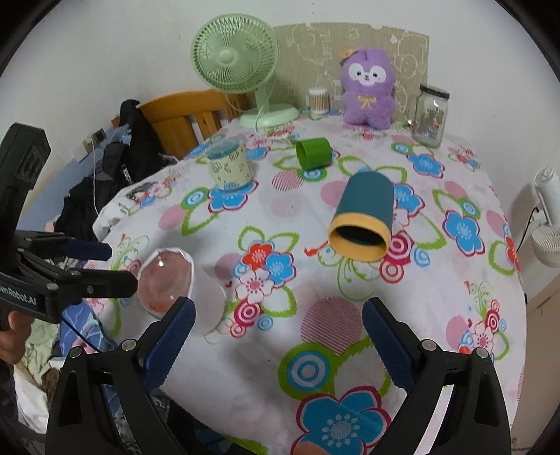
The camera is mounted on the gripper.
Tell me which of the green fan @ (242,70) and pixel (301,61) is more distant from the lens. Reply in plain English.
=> Given the green fan @ (242,70) and pixel (301,61), the farther one from the lens is pixel (301,61).
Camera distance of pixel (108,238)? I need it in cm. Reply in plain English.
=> Pixel (108,238) sits 32.8 centimetres from the camera.
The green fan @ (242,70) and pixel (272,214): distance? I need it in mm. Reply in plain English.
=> The distance separating the green fan @ (242,70) and pixel (272,214) is roughly 348 millimetres.
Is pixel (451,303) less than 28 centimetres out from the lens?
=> yes
